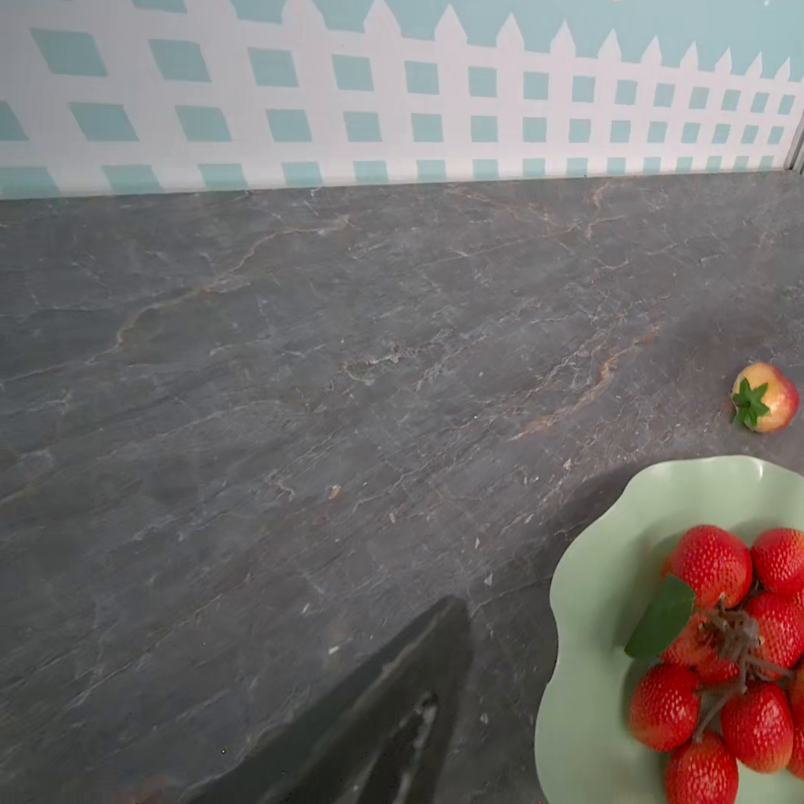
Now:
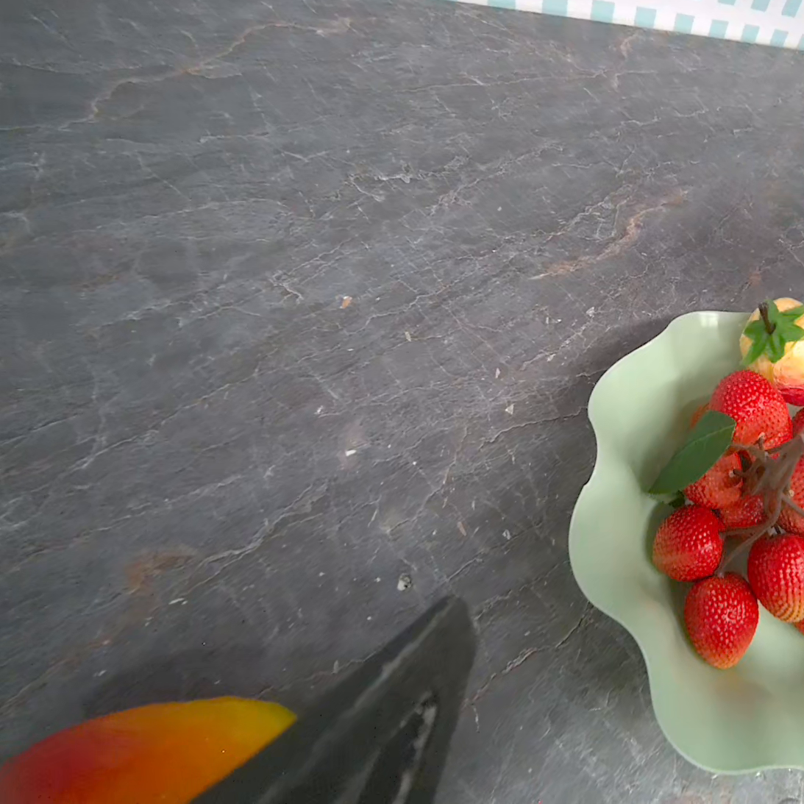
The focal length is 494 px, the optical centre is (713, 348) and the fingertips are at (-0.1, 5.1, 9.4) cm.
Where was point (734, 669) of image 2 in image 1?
out of view
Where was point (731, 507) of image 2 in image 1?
[705, 662]
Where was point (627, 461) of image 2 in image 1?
[597, 633]
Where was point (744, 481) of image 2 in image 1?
[713, 638]
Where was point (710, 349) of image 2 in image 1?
[675, 498]
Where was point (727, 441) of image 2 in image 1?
[688, 610]
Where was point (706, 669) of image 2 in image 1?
out of view
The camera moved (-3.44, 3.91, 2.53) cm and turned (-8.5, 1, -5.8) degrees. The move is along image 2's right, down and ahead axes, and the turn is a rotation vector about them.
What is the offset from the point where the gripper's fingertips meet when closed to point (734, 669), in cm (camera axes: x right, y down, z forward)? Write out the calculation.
In image 1: out of view, so can't triangulate
Depth ≈ 24.7 cm
Right of the camera ≈ 1.1 cm
Down from the camera ≈ 15.1 cm
Offset = (right, down, depth) - fingertips = (1.1, 15.1, 24.7) - (-0.1, 5.1, 9.4) = (1.2, 10.0, 15.3) cm
Between the fingers? no
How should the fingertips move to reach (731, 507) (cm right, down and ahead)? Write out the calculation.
In image 1: (705, 662)
Lens distortion: small
With the camera's turn undone = (705, 662) rotated by (8.5, -1, 5.8) degrees = (672, 565)
Parallax in x = 672 - 731 = -59 px
Pixels from centre = 672 - 713 = -41 px
Depth = (focal length · move right - pixels from centre · move ahead) / parallax = (494 · (-3.44) - (-41) · 2.53) / (-59) = (-1699.36 - (-103.73)) / (-59) = -1595.63 / (-59) = 27.0 cm
Right of the camera ≈ 1.0 cm
Down from the camera ≈ 8.2 cm
Offset = (right, down, depth) - fingertips = (1.0, 8.2, 27.0) - (-0.1, 5.1, 9.4) = (1.1, 3.1, 17.6) cm
Between the fingers? no
